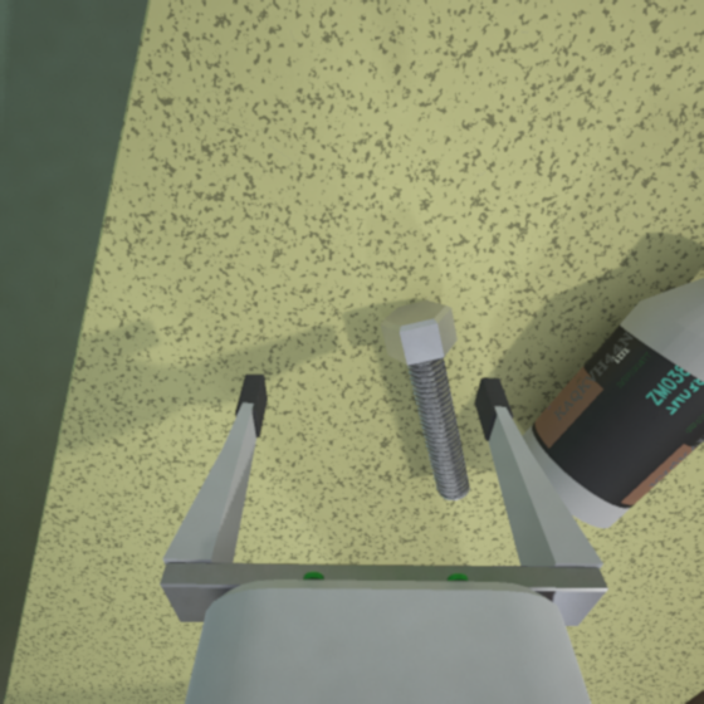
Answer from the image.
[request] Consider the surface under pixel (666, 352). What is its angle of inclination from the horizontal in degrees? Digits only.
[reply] 51
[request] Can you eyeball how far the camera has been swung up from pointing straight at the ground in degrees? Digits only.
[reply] 25
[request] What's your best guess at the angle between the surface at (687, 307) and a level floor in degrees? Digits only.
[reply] 73
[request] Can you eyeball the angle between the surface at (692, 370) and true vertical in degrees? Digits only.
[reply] 60
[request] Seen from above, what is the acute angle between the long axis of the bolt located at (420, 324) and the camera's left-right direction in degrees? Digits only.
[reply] 75
